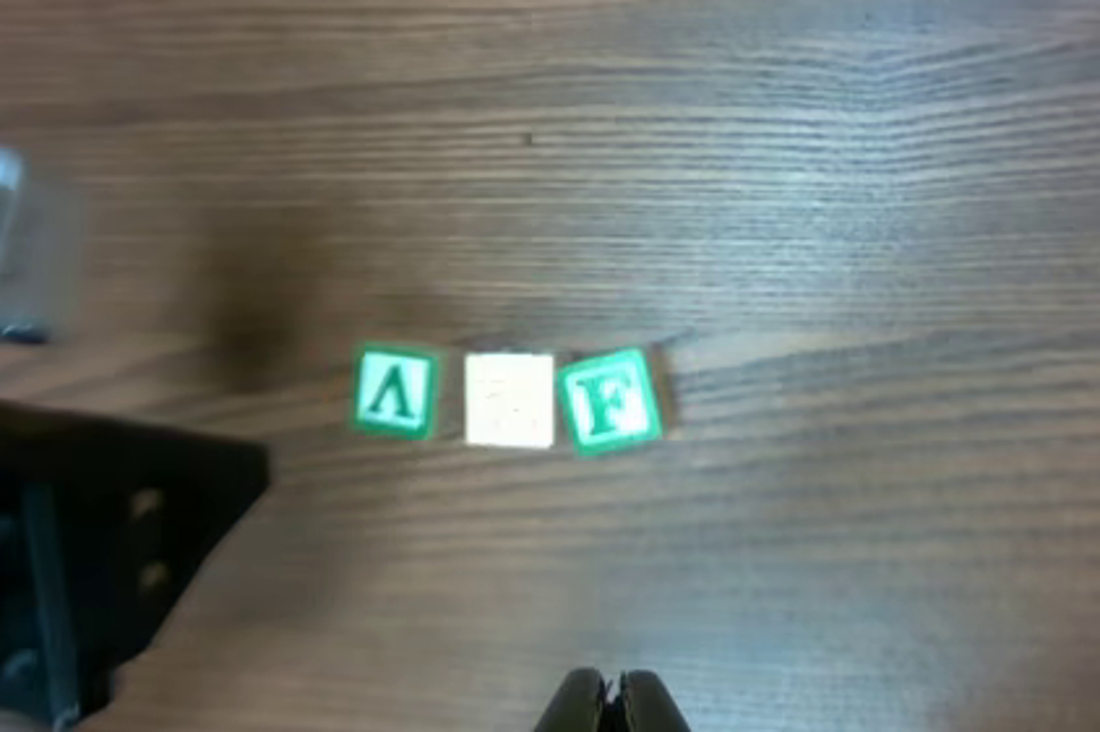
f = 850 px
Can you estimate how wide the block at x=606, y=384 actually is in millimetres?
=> 30
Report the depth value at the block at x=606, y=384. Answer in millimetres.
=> 271
